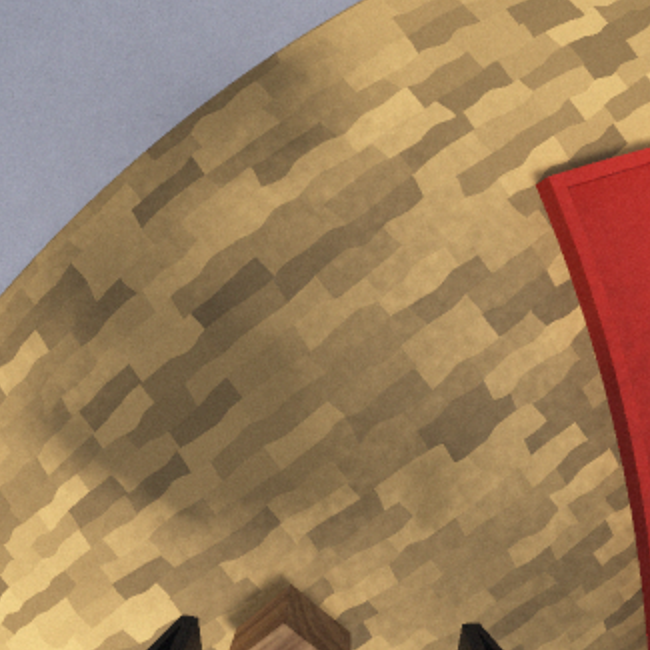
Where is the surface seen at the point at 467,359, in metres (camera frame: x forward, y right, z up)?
(0.155, 0.045, -0.010)

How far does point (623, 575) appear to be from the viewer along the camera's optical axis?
0.154 m

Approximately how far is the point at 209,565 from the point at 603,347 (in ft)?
0.503

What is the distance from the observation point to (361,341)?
0.512 feet

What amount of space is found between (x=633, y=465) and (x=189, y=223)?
169 millimetres

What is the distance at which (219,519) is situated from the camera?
15.9 centimetres

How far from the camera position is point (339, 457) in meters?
0.157

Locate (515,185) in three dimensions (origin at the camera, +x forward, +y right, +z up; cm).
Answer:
(15.3, 6.1, 4.7)

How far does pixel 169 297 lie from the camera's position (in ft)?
0.518

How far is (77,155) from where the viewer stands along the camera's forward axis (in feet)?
2.642

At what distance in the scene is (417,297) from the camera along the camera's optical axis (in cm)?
15.5

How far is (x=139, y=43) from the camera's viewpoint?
797 millimetres

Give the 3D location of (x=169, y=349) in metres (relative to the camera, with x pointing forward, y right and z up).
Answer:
(0.158, -0.051, -0.007)

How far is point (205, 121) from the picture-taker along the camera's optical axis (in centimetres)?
15.6
